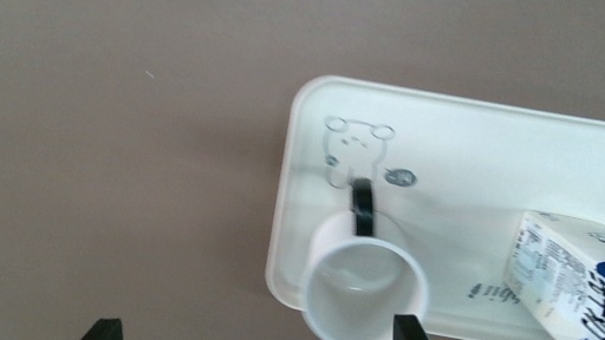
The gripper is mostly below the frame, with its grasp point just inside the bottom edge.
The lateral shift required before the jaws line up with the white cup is 79 mm right.
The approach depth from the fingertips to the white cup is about 258 mm.
